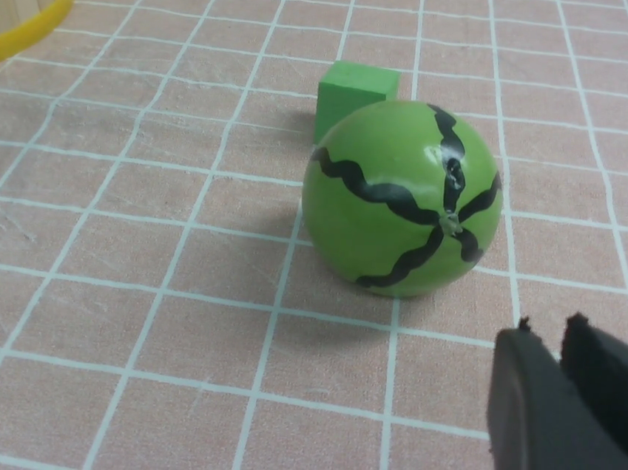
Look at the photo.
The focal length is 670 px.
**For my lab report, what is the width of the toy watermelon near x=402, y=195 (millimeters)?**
roughly 72mm

